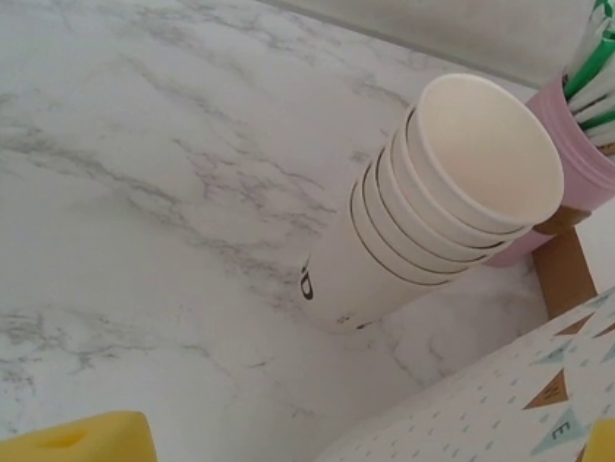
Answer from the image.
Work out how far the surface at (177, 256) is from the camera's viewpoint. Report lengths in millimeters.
392
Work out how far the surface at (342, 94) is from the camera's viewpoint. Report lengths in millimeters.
545
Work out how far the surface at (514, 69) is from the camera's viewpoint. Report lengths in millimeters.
719
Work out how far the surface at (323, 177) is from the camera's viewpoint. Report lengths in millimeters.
482
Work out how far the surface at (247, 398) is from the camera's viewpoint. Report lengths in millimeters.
361
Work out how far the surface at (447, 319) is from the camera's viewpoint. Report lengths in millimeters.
459
